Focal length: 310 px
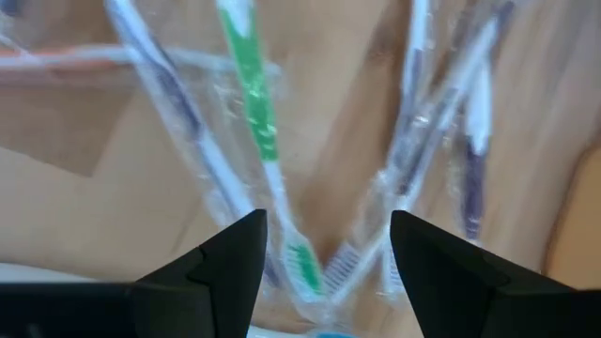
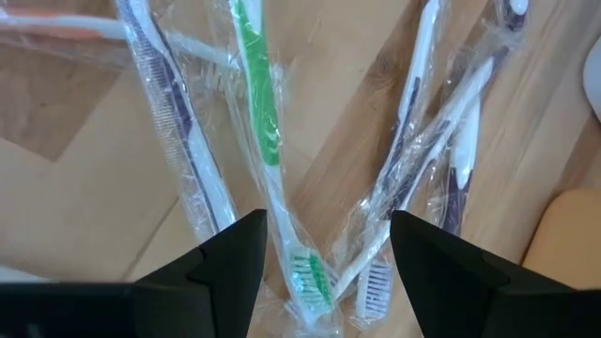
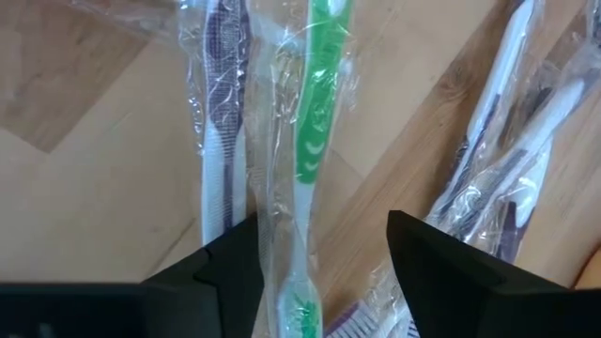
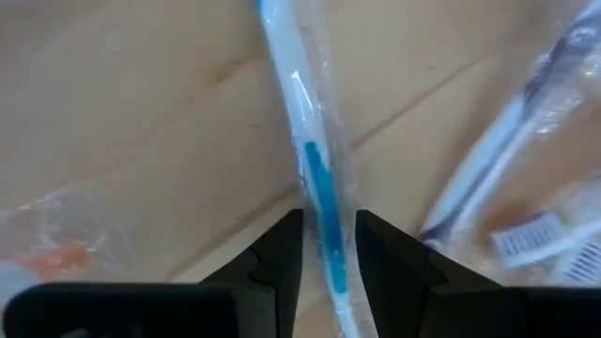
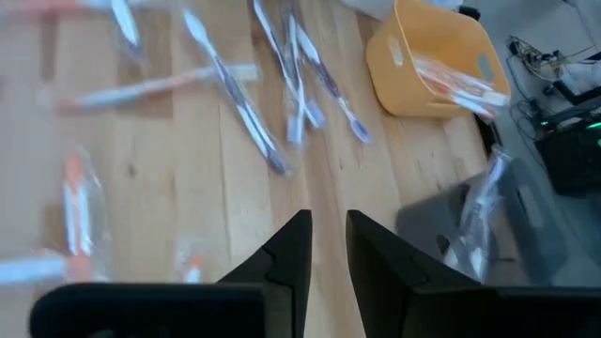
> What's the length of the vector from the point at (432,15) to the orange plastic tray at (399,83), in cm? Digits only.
13.7
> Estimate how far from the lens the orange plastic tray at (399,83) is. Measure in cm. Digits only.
37.5
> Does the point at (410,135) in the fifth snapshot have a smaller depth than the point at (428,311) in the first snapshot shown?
no
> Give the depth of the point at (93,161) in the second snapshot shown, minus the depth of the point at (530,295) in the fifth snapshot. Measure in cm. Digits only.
7.9
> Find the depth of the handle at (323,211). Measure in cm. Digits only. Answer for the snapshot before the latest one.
10.4
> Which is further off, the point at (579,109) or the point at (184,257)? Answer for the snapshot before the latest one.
point at (579,109)
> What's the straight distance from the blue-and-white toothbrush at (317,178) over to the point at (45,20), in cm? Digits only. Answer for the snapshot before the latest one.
8.4
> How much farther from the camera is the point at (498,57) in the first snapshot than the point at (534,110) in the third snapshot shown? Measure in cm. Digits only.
4.7
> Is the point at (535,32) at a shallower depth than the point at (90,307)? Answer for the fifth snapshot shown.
no
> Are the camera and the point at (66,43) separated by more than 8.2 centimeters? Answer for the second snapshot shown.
yes
